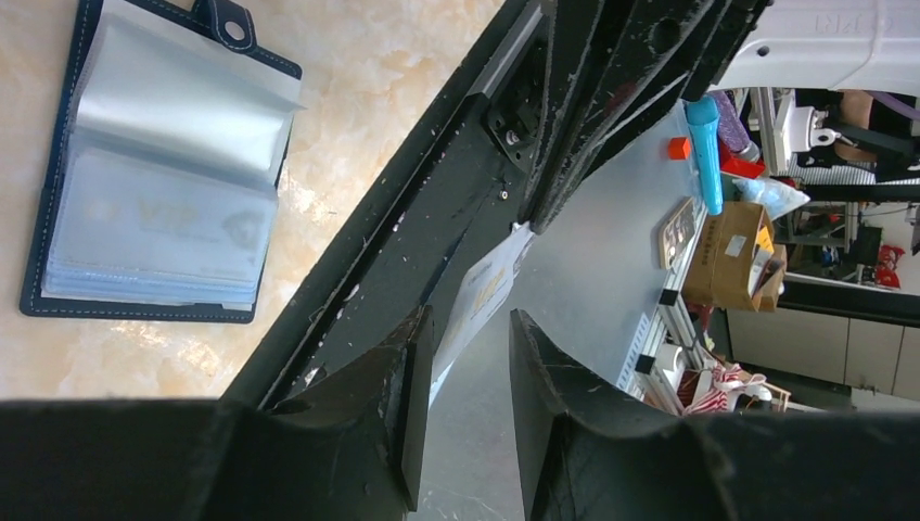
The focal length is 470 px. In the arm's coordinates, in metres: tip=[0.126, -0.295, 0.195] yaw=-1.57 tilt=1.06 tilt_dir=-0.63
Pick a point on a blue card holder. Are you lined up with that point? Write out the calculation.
Blue card holder: at (152, 195)
Going straight down, the gripper lands at: (246, 275)
Offset right in the image ≈ -0.046 m
Offset up in the image ≈ 0.043 m
Image right, in the arm's axes = (cos(yaw), sin(yaw)) = (cos(-1.57), sin(-1.57)) = (0.001, -1.000)
Image up, in the arm's axes = (-sin(yaw), cos(yaw)) = (1.000, 0.001)
Move = offset right × image right + offset up × image up = -0.046 × (0.001, -1.000) + 0.043 × (1.000, 0.001) = (0.043, 0.046) m
Target = tip + move = (0.126, -0.295) + (0.043, 0.046) = (0.169, -0.249) m
Distance to move = √(0.043² + 0.046²) = 0.063 m
Lined up (within 0.02 m)? 0.063 ≥ 0.02, so no
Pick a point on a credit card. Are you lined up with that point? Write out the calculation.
Credit card: at (485, 288)
Going straight down, the gripper lands at: (246, 275)
Offset right in the image ≈ 0.025 m
Offset up in the image ≈ 0.007 m (measured in the arm's xy plane; from this camera angle, the point appears below the landing spot)
Image right, in the arm's axes = (cos(yaw), sin(yaw)) = (cos(-1.57), sin(-1.57)) = (0.001, -1.000)
Image up, in the arm's axes = (-sin(yaw), cos(yaw)) = (1.000, 0.001)
Move = offset right × image right + offset up × image up = 0.025 × (0.001, -1.000) + 0.007 × (1.000, 0.001) = (0.007, -0.025) m
Target = tip + move = (0.126, -0.295) + (0.007, -0.025) = (0.133, -0.320) m
Distance to move = √(0.007² + (-0.025)²) = 0.026 m
Lined up (within 0.02 m)? 0.026 ≥ 0.02, so no
